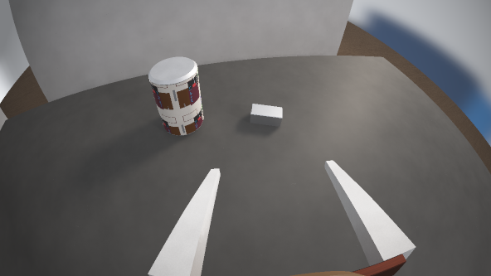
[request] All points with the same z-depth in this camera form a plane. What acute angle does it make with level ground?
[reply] about 39°
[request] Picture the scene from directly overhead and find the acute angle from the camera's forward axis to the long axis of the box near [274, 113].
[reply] about 86°
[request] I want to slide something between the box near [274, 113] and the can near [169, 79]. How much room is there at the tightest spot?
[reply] about 8 centimeters
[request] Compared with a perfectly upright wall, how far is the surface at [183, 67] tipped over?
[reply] about 90°
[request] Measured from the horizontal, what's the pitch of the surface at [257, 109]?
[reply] about 1°
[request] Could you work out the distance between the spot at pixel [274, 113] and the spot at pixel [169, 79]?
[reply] about 18 centimeters
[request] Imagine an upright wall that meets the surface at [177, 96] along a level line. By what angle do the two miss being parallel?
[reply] about 0°
